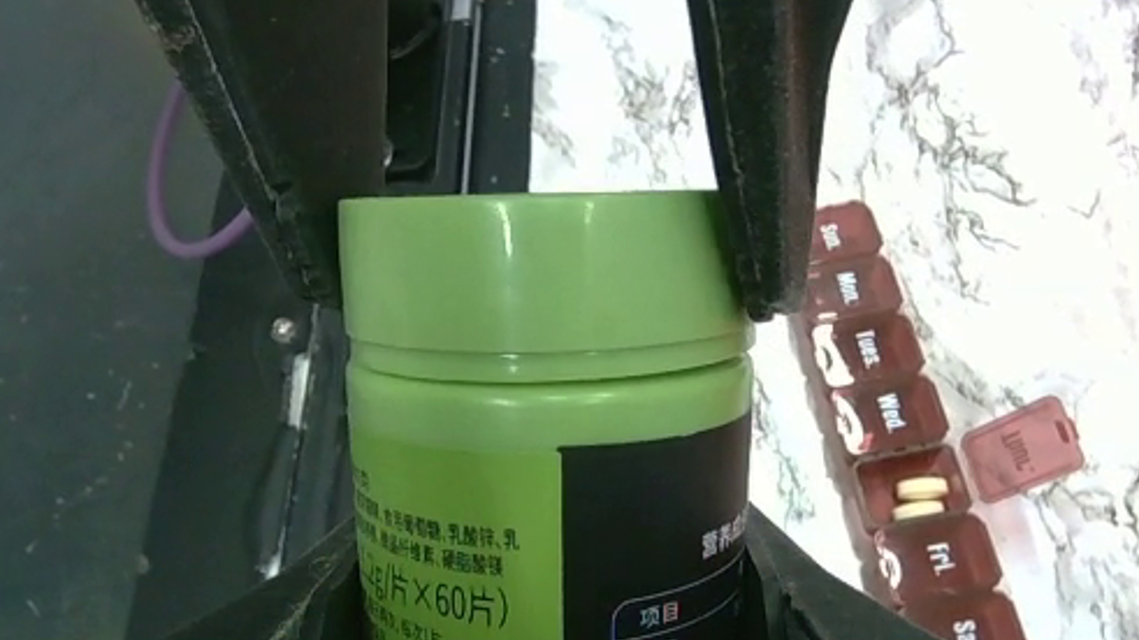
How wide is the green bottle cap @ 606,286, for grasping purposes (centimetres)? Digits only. 1.8
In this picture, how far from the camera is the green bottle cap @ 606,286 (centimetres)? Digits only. 8.8
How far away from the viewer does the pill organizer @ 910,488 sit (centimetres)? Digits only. 33.9
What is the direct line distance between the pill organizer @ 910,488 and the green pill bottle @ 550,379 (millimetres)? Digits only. 280
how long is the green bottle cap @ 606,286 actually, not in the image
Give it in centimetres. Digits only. 4.1
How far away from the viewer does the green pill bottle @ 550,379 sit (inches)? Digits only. 3.5
